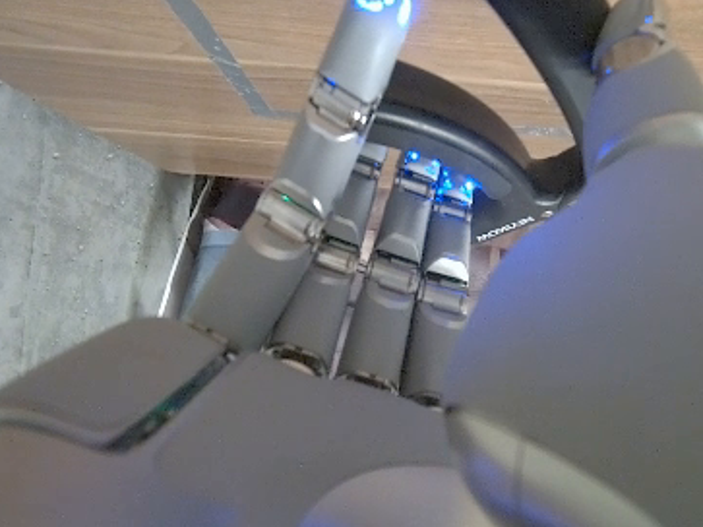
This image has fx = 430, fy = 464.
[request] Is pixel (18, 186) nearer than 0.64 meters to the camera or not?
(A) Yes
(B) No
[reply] (A)
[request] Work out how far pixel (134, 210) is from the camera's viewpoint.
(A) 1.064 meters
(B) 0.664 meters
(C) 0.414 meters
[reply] (B)
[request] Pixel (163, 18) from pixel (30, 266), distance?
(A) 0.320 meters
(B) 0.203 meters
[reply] (A)
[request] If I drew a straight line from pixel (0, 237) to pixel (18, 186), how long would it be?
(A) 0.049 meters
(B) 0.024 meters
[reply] (A)
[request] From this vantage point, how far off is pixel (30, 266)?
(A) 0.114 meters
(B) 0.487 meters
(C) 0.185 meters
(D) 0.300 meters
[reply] (B)
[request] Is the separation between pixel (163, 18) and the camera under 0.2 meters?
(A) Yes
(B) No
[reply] (B)
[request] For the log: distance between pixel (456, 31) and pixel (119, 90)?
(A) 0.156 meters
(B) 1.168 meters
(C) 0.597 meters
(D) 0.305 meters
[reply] (D)
